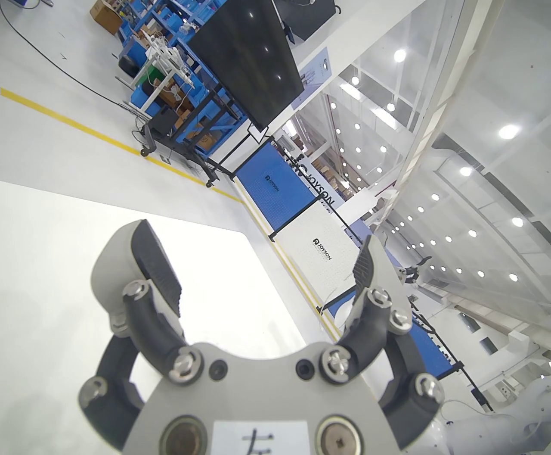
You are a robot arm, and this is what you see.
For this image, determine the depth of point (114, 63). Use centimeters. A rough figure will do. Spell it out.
Two hundred eighty-five centimetres.
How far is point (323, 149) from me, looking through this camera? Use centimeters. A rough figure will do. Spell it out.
Six hundred twenty-eight centimetres.
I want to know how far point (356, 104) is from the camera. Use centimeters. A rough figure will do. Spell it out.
Five hundred sixteen centimetres.
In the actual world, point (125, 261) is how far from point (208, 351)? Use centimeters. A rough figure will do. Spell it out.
Five centimetres.
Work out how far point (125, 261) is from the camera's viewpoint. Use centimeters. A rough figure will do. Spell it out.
Eight centimetres.
